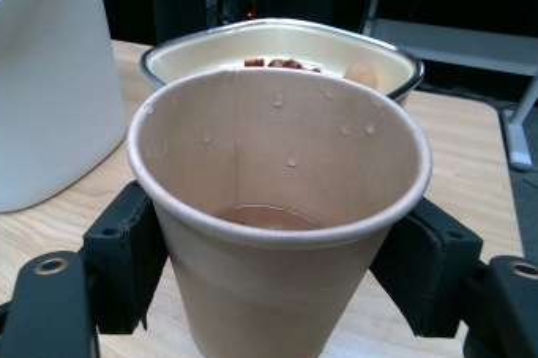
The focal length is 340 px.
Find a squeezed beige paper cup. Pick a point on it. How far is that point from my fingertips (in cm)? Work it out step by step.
Where the fingertips would meet: pixel (264, 209), depth ~ 11.2 cm
Squeezed beige paper cup: pixel (283, 137), depth ~ 11.9 cm
Ahead = object depth - fingertip depth = 11.9 - 11.2 = 0.7 cm
Right of the fingertips ~ 0.7 cm
Down from the fingertips ~ -2.4 cm
Straight-line distance = sqrt(ahead**2 + right**2 + down**2) = sqrt(0.7**2 + 0.7**2 + (-2.4)**2) = 2.6 cm
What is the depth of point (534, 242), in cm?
107.7
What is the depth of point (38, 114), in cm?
26.1
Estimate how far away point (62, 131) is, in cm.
28.5
